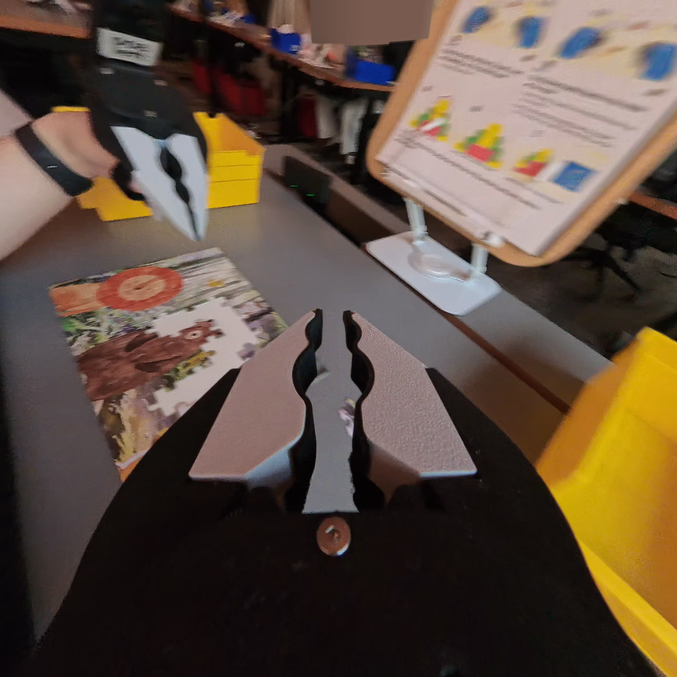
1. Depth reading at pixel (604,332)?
175cm
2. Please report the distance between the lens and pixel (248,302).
40cm
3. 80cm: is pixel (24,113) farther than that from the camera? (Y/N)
Y
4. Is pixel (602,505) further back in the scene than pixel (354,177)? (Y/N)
N
